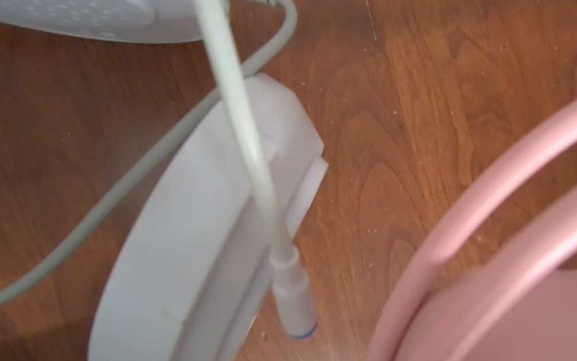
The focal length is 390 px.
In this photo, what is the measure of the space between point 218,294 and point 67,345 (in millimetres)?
128

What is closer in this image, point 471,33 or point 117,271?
point 117,271

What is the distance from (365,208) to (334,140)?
0.115ft

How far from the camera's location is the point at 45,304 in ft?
0.629

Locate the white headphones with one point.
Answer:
[203,256]

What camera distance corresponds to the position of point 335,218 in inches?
7.47

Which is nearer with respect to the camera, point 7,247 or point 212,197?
point 212,197

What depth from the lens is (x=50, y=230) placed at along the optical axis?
0.631 ft

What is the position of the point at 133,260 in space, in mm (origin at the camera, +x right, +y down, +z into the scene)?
(-31, 16, 90)

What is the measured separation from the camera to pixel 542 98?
18.9 centimetres

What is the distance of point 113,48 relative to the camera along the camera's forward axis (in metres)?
0.193

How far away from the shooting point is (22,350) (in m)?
0.192

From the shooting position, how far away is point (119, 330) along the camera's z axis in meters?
0.095

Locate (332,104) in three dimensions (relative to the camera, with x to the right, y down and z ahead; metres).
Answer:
(0.023, -0.035, 0.191)

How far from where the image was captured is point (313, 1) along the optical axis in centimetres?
19.2

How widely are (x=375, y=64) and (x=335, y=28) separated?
2.5cm

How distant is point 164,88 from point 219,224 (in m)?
0.118
